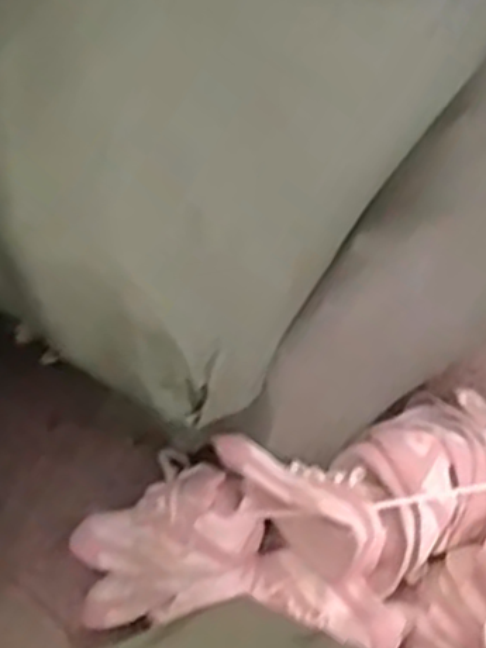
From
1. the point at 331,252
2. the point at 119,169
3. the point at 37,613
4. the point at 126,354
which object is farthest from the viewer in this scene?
the point at 37,613

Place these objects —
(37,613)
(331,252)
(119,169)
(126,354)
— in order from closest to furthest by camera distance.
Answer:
(126,354) → (119,169) → (331,252) → (37,613)

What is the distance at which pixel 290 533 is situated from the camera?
3.946ft

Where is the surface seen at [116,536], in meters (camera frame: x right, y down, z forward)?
(-0.157, 0.264, 1.202)

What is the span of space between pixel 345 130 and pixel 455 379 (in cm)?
46.6

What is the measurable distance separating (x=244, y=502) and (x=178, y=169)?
1.295 feet

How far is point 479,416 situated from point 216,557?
414mm

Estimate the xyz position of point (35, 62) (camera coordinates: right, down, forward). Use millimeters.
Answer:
(-212, -269, 1026)

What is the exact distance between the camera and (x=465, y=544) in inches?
48.45

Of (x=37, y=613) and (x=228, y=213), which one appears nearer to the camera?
(x=228, y=213)

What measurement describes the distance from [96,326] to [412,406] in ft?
1.789

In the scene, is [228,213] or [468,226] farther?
[468,226]

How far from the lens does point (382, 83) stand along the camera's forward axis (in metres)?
1.112

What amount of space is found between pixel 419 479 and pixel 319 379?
6.93 inches

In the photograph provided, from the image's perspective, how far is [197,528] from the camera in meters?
1.123

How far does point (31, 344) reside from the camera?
1393 mm

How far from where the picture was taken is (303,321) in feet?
3.765

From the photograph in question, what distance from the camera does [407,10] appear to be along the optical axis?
109.4 centimetres

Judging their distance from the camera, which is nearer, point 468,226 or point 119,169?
point 119,169

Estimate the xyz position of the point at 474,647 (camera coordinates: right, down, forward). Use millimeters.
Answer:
(295, 412, 1203)

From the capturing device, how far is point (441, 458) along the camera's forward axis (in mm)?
1210

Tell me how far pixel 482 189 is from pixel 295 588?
0.559 meters

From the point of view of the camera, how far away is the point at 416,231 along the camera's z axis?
1.226 m
